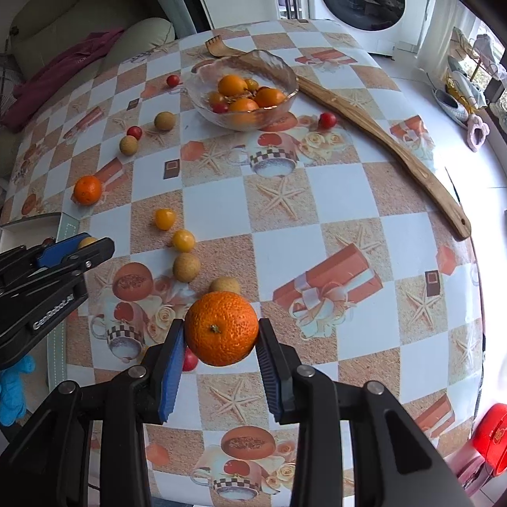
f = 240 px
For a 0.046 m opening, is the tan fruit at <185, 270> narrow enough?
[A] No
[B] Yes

B

